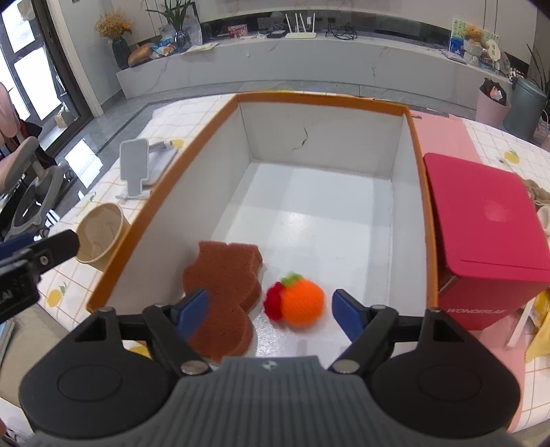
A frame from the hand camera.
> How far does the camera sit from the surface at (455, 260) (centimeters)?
12 centimeters or so.
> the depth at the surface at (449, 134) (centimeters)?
It's roughly 37 centimeters from the lens.
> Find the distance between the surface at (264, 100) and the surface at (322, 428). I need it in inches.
I'd say 13 inches.
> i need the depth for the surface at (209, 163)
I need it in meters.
It's 0.26 meters away.
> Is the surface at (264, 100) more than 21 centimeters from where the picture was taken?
yes
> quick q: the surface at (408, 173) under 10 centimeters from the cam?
no
